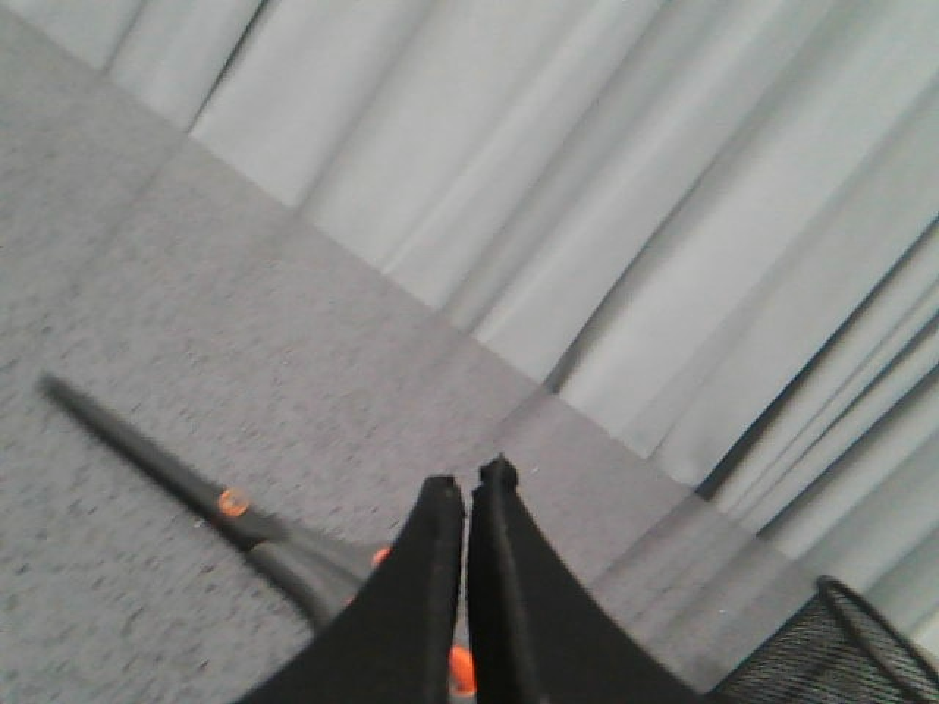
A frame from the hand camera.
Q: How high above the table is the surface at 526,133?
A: 176 millimetres.
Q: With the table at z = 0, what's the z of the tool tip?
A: 125 millimetres.
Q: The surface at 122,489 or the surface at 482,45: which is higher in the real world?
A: The surface at 482,45.
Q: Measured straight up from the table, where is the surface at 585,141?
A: 204 millimetres.
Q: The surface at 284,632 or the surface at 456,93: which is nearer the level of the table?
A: The surface at 284,632.
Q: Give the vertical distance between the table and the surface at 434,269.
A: 33 millimetres.
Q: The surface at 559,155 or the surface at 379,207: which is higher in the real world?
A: The surface at 559,155.
